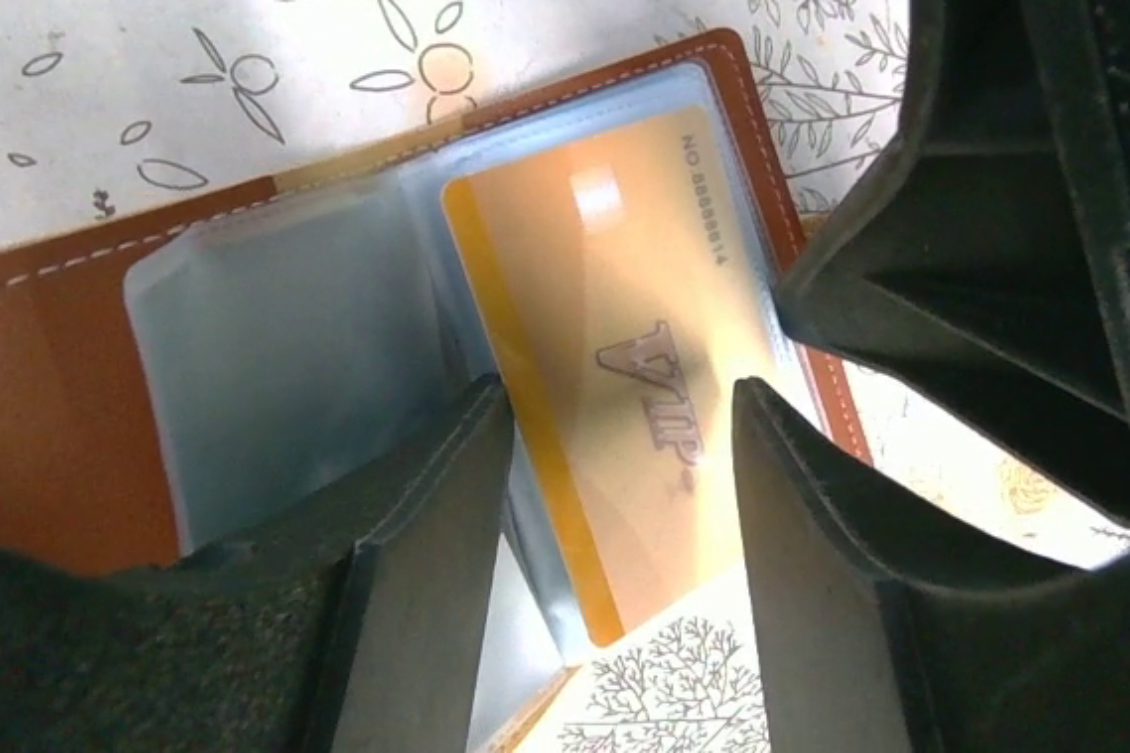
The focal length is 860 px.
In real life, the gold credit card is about 8.2 centimeters long.
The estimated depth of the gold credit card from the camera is 14.7 centimeters.
